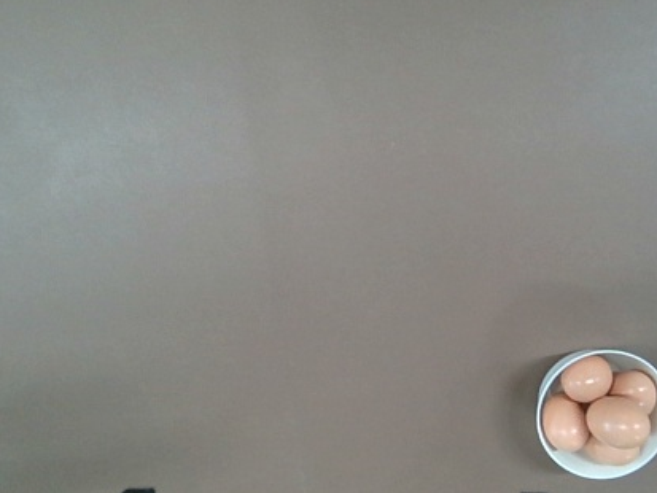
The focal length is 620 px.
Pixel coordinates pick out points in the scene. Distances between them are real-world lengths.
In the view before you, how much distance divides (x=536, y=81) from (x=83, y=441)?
0.54m

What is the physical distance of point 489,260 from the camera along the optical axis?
0.55 metres

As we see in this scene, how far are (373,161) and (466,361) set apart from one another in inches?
8.00

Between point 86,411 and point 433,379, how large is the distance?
0.34m

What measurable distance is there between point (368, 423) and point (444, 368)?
9.1cm

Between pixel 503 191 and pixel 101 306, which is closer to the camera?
pixel 503 191

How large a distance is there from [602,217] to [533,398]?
178 millimetres

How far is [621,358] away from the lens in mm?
516

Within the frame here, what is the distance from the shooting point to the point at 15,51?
1.898ft

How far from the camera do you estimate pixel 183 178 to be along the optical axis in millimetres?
573

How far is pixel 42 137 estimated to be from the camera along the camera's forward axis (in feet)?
1.92

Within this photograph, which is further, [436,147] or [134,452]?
[134,452]

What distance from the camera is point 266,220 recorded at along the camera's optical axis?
0.57m

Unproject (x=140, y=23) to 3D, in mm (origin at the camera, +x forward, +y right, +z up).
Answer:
(563, -162, 194)

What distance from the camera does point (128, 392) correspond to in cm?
60.1

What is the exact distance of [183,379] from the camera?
59.4 cm

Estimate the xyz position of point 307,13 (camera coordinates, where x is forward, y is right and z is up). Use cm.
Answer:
(54.5, -1.7, 20.0)

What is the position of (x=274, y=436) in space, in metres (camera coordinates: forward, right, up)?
(0.589, -0.051, -0.183)

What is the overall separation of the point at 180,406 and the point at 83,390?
9.5cm

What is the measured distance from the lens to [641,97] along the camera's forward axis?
0.52 meters

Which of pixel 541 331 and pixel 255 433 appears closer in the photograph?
pixel 541 331
